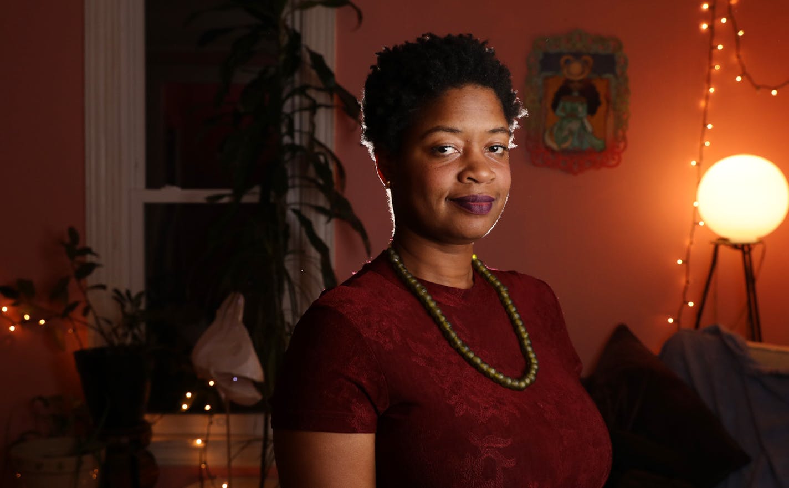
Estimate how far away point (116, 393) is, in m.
2.844
